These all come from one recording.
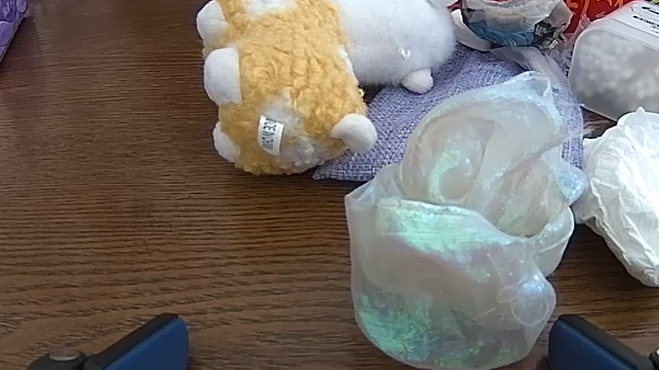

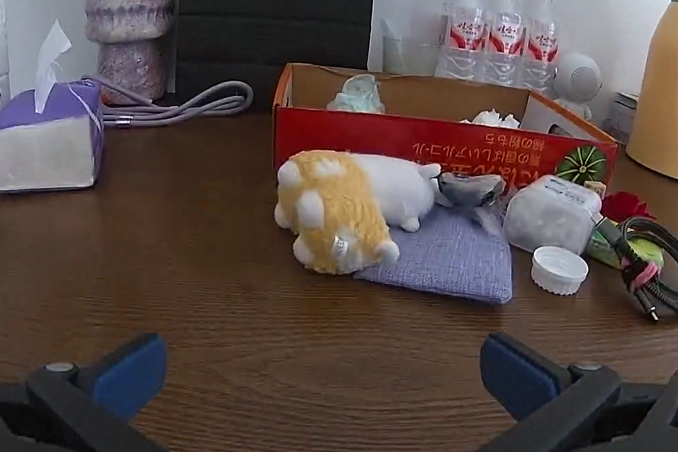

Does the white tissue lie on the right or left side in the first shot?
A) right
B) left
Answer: A) right
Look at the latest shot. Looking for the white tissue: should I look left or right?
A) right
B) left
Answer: B) left
